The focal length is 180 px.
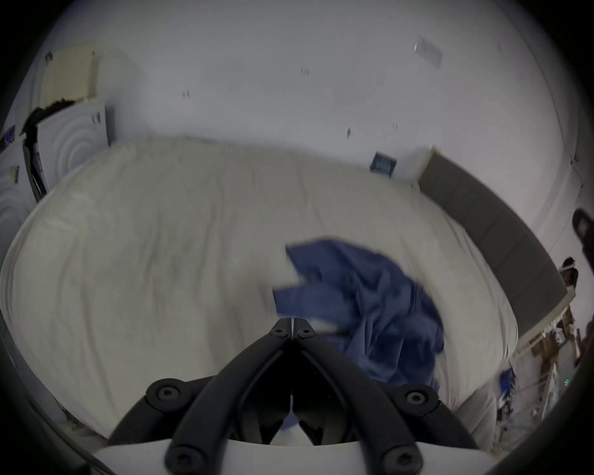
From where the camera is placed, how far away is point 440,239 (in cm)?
56.0

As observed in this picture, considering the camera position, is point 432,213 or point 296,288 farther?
point 432,213

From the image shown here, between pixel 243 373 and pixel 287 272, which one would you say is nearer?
pixel 243 373

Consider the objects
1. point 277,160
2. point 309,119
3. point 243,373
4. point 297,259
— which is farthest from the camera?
point 309,119

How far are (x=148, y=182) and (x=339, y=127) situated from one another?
3.193 ft

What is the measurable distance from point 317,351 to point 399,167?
4.423ft

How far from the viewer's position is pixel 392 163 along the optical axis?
41.71 inches

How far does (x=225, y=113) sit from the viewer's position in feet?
2.661

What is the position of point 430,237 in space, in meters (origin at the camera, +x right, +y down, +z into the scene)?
(0.489, -0.003, 0.552)

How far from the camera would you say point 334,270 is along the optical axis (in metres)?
0.339

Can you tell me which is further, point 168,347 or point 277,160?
point 277,160

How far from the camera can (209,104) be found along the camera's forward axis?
76.2cm

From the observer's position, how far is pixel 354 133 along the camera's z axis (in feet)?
3.081

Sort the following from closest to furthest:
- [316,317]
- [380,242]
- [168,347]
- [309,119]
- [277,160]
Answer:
1. [168,347]
2. [316,317]
3. [380,242]
4. [277,160]
5. [309,119]

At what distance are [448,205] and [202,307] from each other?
3.797 ft

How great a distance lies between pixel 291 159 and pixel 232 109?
0.487m

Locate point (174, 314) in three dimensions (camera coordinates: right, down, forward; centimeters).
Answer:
(-17.5, 11.0, 20.7)

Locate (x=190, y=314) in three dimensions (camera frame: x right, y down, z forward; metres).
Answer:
(-0.151, 0.109, 0.216)

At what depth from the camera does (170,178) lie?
0.444 metres

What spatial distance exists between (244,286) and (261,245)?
94 millimetres

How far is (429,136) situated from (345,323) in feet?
4.399

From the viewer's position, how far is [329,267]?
342mm

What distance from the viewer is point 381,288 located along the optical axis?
29.9 centimetres
